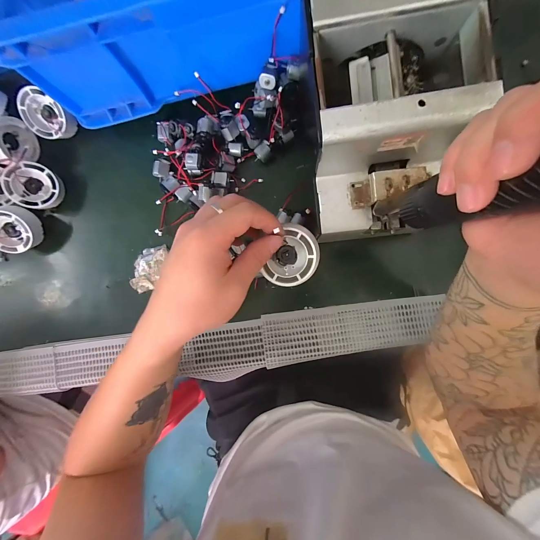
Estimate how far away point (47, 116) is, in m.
0.308
